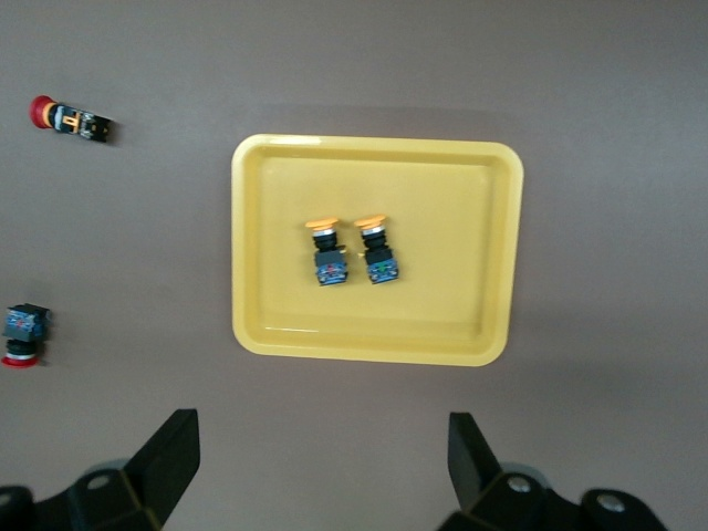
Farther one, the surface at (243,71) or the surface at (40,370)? the surface at (40,370)
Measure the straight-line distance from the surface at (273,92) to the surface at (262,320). 28.3 cm
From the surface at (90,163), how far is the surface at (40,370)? 29.6 cm
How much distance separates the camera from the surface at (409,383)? 56.0 cm
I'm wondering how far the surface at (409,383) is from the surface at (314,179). 28.8 cm
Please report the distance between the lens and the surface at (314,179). 52.3 cm
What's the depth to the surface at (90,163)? 53.1 cm
